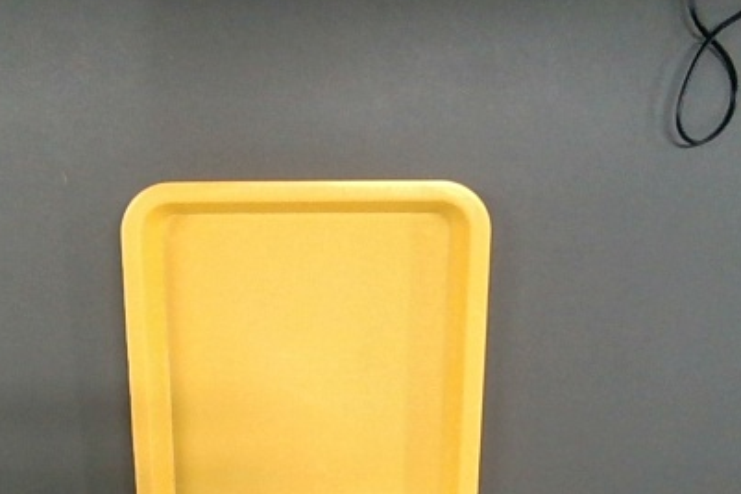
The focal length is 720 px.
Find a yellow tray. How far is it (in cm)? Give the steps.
Pixel: (309, 393)
Edge pixels: (130, 393), (483, 393)
Apparent size = 483 − 130 = 353 px
True size ≈ 26.5 cm
Depth = focal length × true size ÷ apparent size = 720 × 26.5 ÷ 353 = 54.1 cm
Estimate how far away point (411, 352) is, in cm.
55.5
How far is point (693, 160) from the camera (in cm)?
52.2
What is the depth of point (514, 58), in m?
0.511
